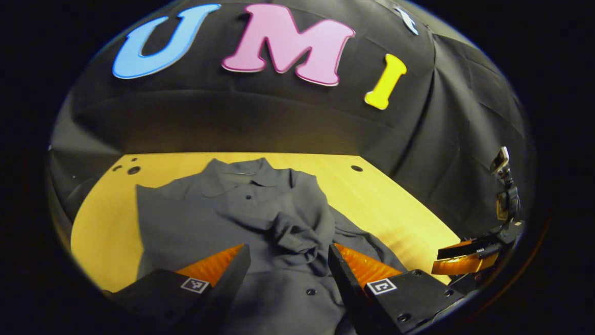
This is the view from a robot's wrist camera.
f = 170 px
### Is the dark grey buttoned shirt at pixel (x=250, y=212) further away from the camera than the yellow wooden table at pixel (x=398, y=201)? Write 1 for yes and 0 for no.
0

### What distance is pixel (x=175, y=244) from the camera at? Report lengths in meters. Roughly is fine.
Somewhere near 0.19 meters.

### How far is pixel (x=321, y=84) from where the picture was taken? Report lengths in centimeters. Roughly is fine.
I'd estimate 46 centimeters.

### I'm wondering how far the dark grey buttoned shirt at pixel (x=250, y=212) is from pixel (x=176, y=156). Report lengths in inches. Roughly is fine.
~16 inches

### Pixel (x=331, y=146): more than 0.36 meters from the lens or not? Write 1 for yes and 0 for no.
1

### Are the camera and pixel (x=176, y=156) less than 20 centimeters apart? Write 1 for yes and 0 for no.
0

